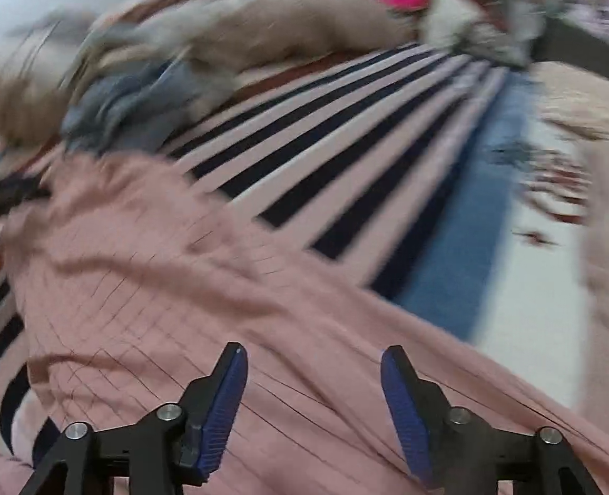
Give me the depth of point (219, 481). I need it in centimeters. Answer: Estimated at 14.1 centimeters.
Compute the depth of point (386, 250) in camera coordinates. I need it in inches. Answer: 11.1 inches.
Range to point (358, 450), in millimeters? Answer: Estimated at 151 millimeters.
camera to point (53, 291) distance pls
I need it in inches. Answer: Its depth is about 8.9 inches.
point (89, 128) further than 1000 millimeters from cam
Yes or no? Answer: no
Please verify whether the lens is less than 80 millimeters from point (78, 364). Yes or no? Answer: no
